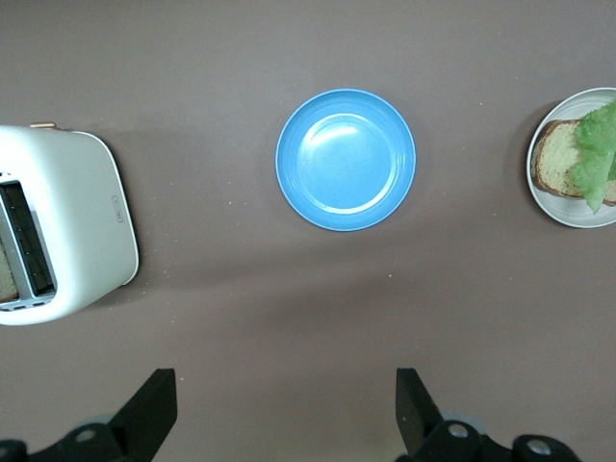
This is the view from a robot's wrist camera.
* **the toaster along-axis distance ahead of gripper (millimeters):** 253
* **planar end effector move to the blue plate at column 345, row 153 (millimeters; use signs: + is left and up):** -59, 147
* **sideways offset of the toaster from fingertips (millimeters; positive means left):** 262
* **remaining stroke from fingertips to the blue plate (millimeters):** 392
